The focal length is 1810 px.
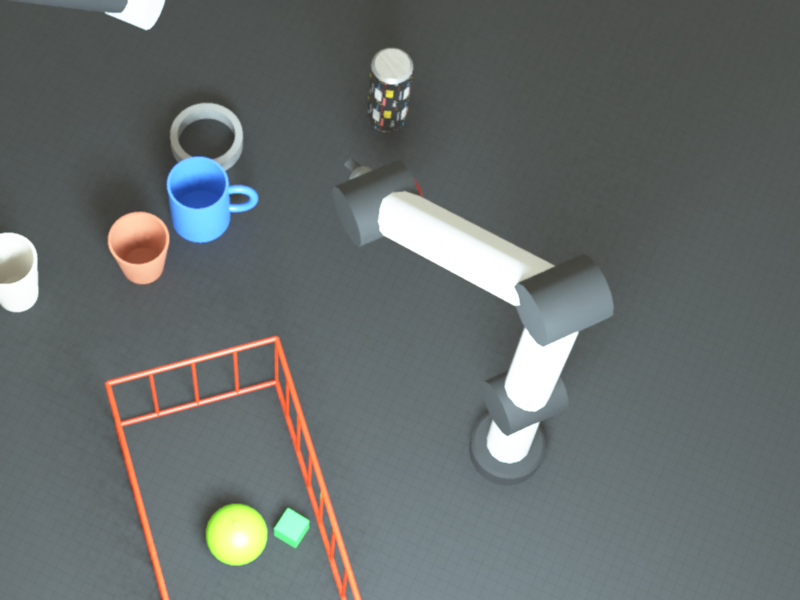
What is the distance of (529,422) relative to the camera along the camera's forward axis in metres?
2.048

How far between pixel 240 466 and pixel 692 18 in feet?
2.957

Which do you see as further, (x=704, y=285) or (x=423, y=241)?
(x=704, y=285)

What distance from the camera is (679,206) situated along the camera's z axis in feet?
7.877

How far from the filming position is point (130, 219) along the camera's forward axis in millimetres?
2268

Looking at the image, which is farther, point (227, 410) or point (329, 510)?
point (227, 410)

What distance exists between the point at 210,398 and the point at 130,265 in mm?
192

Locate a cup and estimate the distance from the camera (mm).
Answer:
[139, 246], 2322 mm

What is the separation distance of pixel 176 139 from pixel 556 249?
0.518 metres

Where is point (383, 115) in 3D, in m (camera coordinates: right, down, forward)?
(-0.022, -0.242, 2.376)

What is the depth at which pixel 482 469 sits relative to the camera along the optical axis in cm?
220.9

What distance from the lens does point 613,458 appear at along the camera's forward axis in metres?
2.252

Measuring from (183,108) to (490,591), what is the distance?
764 millimetres

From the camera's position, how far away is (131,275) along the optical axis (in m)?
2.279

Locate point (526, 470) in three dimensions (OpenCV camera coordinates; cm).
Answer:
(15.4, 20.8, 220.2)

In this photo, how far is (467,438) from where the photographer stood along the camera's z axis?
7.385 ft

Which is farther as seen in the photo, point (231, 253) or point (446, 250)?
point (231, 253)

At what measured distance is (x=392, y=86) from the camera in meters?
2.306
